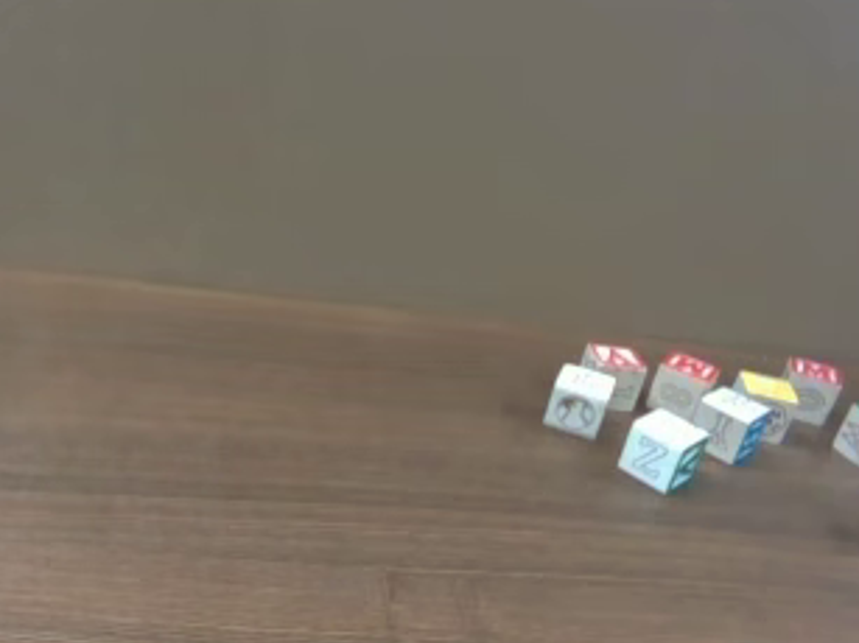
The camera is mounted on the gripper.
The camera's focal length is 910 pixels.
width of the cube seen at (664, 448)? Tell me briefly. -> I'd put it at 37 mm.
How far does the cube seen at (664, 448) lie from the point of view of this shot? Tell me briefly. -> Somewhere near 468 mm.
